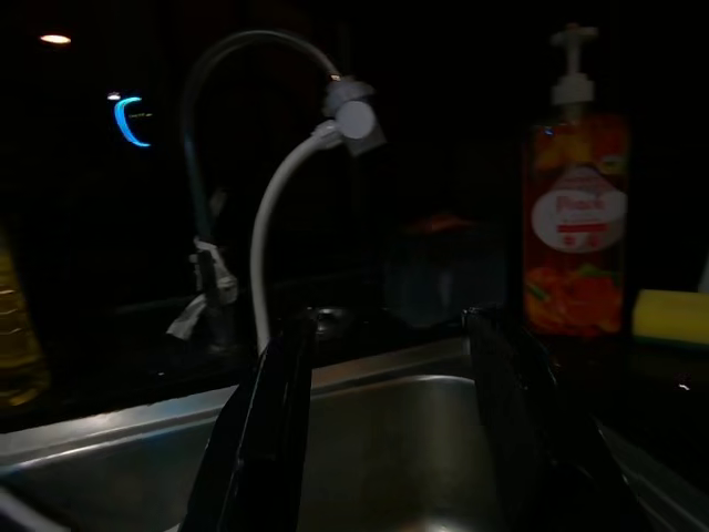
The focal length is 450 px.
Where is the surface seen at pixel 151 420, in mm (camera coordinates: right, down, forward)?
(-195, 156, 426)

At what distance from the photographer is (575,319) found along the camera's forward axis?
0.444 meters

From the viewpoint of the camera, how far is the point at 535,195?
0.430 m

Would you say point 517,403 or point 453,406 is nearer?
point 517,403

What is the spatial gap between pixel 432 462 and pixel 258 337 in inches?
9.01

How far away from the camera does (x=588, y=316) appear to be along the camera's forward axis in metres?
0.440

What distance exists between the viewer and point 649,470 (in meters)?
0.289

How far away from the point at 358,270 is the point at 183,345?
227 millimetres

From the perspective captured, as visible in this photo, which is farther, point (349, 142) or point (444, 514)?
point (444, 514)

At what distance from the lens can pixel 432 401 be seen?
468 mm

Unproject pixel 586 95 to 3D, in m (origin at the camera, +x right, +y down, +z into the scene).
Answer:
(0.212, -0.148, 0.407)

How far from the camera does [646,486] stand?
0.949 ft

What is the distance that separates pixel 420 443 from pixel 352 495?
0.304ft

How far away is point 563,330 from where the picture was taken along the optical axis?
45.1cm

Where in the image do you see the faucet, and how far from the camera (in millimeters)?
(198, 191), 440 millimeters

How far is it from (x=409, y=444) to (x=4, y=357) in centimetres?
41.2

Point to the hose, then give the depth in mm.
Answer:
(261,227), 396 mm

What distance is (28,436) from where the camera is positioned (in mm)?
408

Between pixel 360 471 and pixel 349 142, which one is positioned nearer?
pixel 349 142
